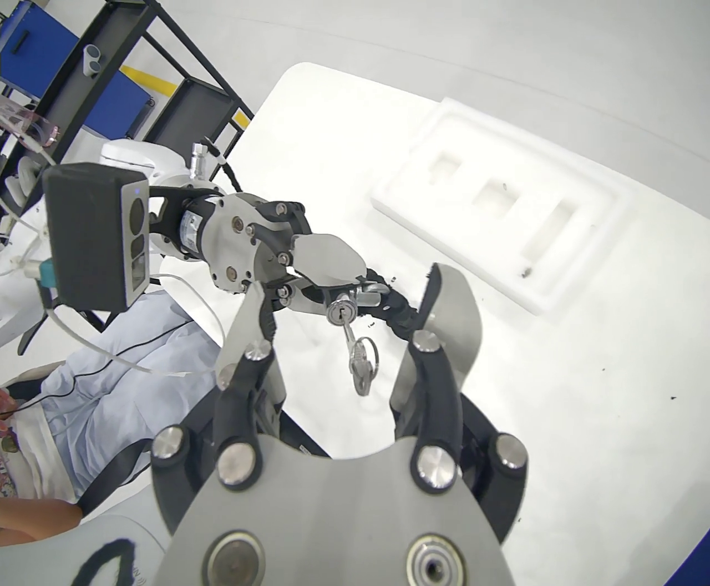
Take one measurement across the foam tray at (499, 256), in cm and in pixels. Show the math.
Physical size ≈ 32.0 cm
Opposite edges: (418, 138), (598, 259)
Size in pixels = √((598 − 418)² + (259 − 138)²) = 217 px
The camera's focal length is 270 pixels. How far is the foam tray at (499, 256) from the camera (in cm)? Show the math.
Depth = focal length × physical size ÷ size in pixels = 270 × 32.0 ÷ 217 = 39.8 cm
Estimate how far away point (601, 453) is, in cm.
30.9
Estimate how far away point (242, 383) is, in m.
0.079
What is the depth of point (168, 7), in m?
2.240
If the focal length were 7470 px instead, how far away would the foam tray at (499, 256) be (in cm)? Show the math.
Depth = focal length × physical size ÷ size in pixels = 7470 × 32.0 ÷ 217 = 1101.6 cm
